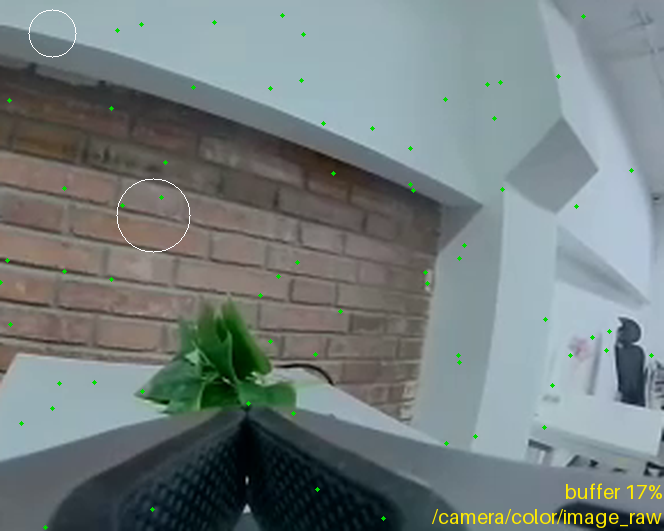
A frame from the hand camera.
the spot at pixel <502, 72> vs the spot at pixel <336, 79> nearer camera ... the spot at pixel <336, 79>
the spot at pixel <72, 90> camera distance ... 407 millimeters
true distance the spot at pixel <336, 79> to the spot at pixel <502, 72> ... 585 millimeters
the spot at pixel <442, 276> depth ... 973 millimeters
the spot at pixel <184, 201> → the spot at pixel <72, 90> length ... 267 millimeters
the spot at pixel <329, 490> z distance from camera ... 76 millimeters
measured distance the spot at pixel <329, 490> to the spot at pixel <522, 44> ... 1124 millimeters
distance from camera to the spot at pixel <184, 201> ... 545 millimeters
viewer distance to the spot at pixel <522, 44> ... 827 millimeters
